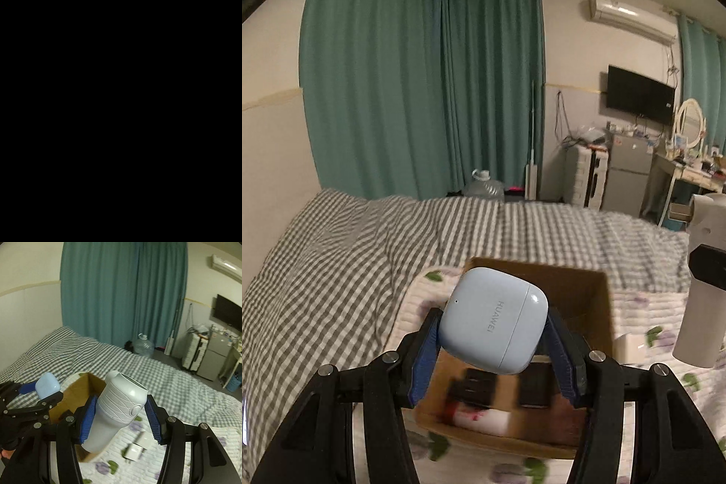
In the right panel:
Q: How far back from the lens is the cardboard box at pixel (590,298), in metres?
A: About 0.296 m
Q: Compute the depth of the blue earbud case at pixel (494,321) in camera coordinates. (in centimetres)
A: About 9.7 cm
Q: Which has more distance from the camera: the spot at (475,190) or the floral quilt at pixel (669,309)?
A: The spot at (475,190)
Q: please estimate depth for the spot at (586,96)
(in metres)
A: About 1.626 m
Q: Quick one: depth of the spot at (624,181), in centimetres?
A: About 163.5 cm
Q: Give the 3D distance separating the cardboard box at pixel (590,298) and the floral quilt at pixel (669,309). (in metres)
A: About 0.207 m
